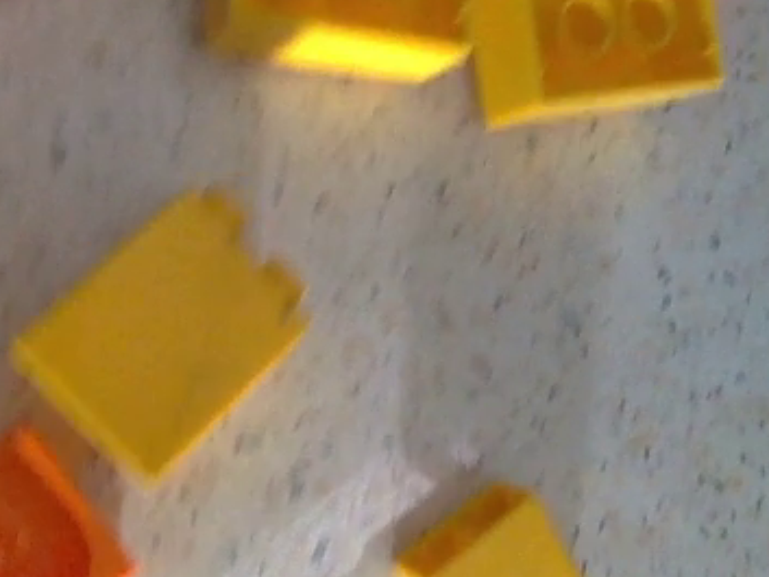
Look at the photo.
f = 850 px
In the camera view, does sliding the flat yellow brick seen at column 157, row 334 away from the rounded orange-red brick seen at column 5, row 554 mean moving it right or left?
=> Right.
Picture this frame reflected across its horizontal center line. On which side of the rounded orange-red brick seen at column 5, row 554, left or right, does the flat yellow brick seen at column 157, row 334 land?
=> Right.
